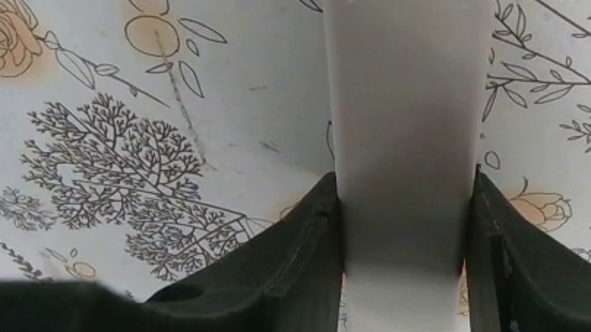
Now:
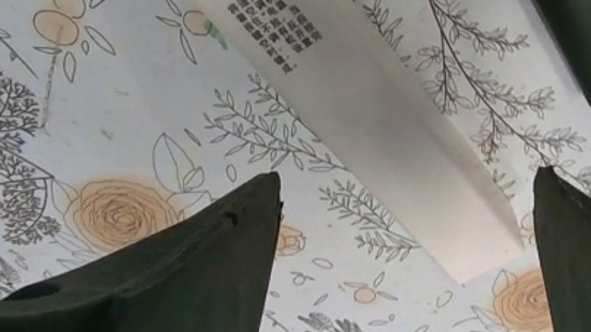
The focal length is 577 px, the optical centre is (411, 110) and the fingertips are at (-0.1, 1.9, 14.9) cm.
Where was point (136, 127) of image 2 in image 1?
[295, 126]
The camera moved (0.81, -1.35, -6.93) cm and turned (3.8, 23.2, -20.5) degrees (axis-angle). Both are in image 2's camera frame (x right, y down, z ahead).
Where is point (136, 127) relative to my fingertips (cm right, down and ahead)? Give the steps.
Same point in image 1: (295, 126)
Lens distortion: small
Without the rotation = (295, 126) rotated by (-3.8, -23.2, 20.5) degrees = (13, 74)
Disparity in x = 13 − 136 = -123 px
Pixels from centre = 13 − 411 = -398 px
Depth = (focal length × move right − pixels from centre × move ahead) ÷ disparity = (577 × 0.81 − (-398) × (-6.93)) ÷ (-123) = (467.37 − 2758.14) ÷ (-123) = -2290.77 ÷ (-123) = 18.6 cm
Right of the camera = (x − centre x) × depth ÷ focal length = (136 − 411) × 18.6 ÷ 577 = -8.9 cm
Down from the camera = (y − centre y) × depth ÷ focal length = (127 − 110) × 18.6 ÷ 577 = 0.5 cm
Offset = (right, down, depth) − fingertips = (-8.9, 0.5, 18.6) − (-0.1, 1.9, 14.9) = (-8.8, -1.4, 3.7) cm
Would closing now pinch that exact spot? no
